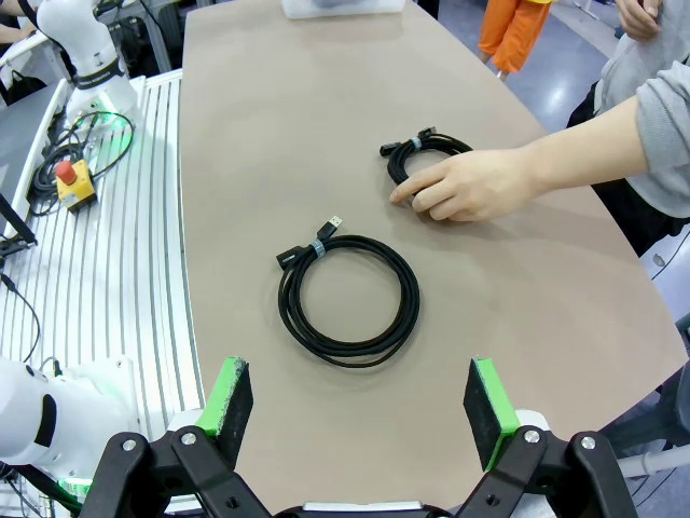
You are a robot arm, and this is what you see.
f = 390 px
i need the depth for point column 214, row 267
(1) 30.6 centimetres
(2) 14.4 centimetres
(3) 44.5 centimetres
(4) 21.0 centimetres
3
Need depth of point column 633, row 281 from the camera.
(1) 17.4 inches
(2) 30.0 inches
1
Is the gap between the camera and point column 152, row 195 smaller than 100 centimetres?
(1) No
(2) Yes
2
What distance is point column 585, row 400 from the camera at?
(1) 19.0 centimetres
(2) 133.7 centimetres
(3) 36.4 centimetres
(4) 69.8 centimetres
3
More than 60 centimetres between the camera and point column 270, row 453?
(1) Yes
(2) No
2
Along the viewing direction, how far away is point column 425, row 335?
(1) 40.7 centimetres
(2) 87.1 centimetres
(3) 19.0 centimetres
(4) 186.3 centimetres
1
